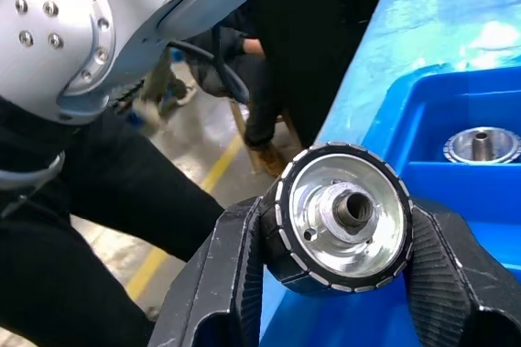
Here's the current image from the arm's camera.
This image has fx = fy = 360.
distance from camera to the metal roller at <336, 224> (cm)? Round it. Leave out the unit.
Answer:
8
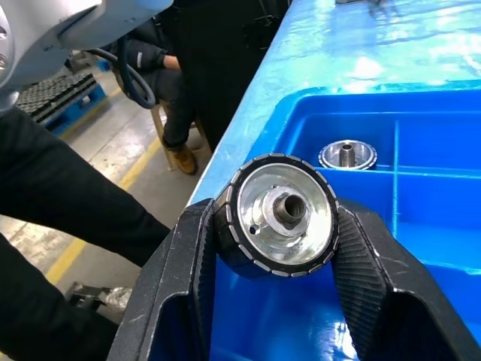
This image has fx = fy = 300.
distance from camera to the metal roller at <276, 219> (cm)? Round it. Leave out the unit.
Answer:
8
